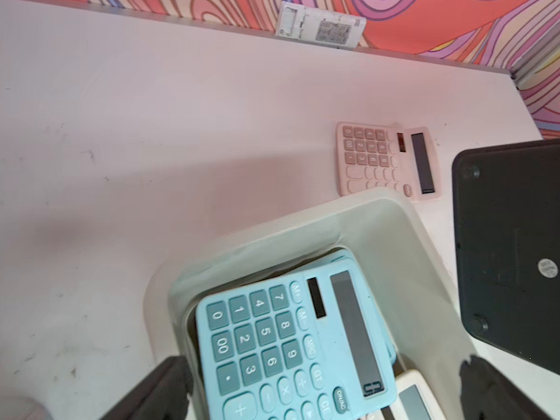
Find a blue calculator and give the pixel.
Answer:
[285, 359]

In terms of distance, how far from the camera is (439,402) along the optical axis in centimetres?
27.7

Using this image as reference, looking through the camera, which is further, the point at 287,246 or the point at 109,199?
the point at 109,199

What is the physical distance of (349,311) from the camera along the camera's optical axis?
0.27 meters

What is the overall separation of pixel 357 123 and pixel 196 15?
0.29 meters

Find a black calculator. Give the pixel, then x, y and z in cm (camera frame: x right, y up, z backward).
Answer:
(553, 261), at (13.2, -2.3, -13.7)

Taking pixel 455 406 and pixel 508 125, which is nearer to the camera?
pixel 455 406

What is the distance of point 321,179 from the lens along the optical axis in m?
0.43

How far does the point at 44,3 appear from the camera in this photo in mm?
433

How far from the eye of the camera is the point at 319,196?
1.363 ft

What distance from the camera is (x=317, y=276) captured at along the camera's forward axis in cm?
27.5

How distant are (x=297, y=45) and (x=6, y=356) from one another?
0.50 meters

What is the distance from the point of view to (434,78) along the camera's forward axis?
58.2cm

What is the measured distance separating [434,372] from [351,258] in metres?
0.12

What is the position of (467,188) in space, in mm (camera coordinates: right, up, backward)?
(109, 12, -170)

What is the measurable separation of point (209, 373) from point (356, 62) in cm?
50.2

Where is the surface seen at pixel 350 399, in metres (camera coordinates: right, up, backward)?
(0.057, -0.138, -0.246)

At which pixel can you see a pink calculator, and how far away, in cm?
(387, 160), 44.0 cm

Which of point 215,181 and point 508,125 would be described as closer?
point 215,181

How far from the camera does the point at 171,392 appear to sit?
0.09m
